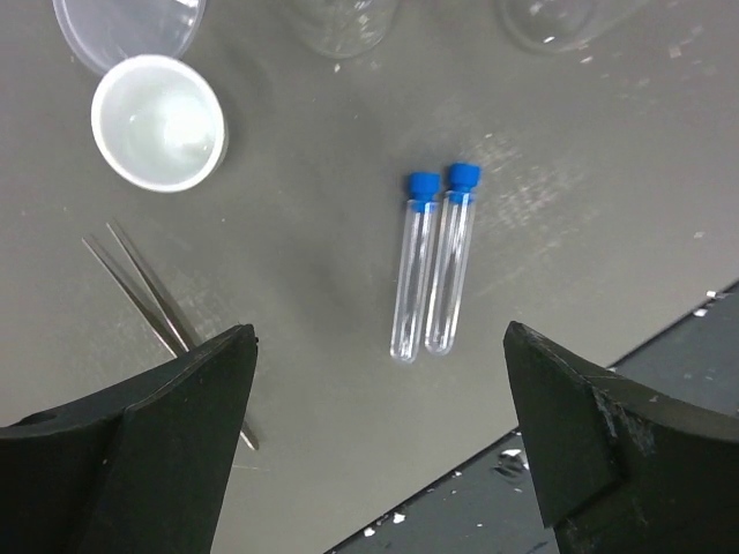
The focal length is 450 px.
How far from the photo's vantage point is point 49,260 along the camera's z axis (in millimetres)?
198

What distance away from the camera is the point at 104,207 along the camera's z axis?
0.20 m

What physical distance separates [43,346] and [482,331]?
205mm

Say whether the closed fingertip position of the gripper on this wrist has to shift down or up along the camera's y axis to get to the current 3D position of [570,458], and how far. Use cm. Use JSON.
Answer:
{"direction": "down", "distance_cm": 2.0}

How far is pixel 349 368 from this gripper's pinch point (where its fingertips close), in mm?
74

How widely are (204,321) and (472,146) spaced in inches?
5.77

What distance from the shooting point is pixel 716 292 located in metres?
0.23

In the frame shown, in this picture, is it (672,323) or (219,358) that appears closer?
(219,358)

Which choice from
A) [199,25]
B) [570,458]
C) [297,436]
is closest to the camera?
[570,458]

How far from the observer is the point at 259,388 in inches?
8.50

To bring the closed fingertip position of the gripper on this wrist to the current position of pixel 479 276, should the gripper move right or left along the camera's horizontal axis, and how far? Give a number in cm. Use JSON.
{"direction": "right", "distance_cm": 4.9}

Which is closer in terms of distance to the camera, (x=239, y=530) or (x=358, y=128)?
(x=358, y=128)

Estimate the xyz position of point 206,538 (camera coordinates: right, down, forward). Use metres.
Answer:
(-0.041, 0.063, 0.108)

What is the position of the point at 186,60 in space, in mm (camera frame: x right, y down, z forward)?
(-80, -92, 188)

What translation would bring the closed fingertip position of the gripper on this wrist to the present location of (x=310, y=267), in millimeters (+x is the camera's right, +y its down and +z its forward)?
(-31, -24, 58)

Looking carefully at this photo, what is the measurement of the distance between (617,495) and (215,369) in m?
0.09

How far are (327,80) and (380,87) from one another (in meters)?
0.02

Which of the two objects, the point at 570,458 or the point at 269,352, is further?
the point at 269,352

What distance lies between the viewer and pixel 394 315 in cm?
21.5

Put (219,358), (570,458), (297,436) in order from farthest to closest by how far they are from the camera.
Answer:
(297,436)
(219,358)
(570,458)

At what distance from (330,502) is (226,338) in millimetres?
144

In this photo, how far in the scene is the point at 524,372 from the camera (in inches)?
5.01

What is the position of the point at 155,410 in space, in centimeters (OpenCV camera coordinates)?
(-4.2, 2.5, 8.5)

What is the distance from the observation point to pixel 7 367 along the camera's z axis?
205 millimetres

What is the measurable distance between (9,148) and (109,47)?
7.1 cm

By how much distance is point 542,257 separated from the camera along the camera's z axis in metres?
0.21

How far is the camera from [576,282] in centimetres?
21.9
